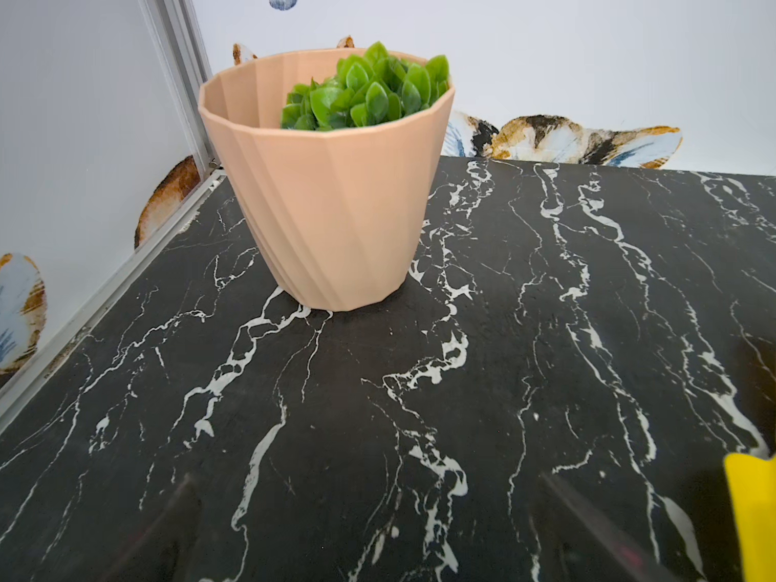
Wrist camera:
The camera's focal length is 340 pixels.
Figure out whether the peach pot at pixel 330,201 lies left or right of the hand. Left
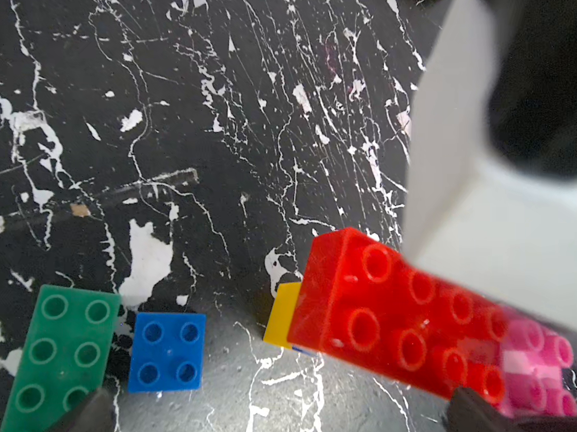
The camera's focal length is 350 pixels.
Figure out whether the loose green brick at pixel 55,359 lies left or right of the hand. Left
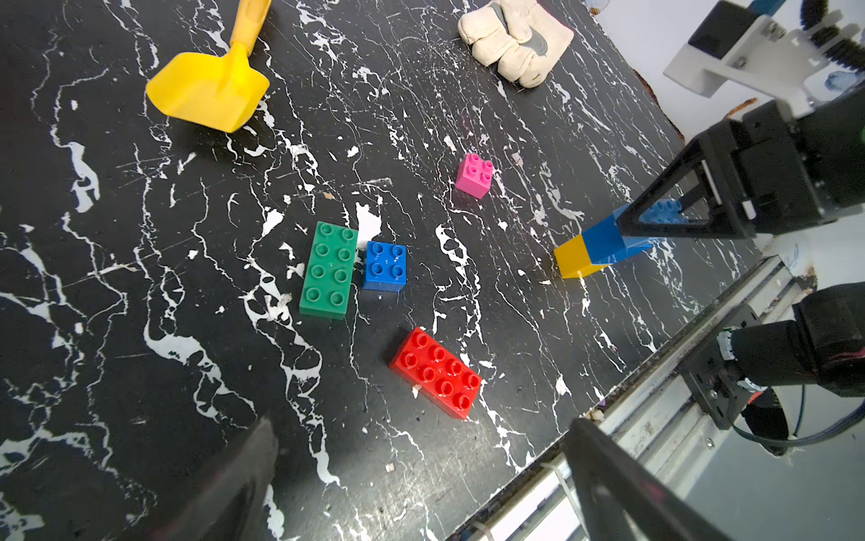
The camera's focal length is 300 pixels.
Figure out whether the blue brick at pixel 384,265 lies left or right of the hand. Left
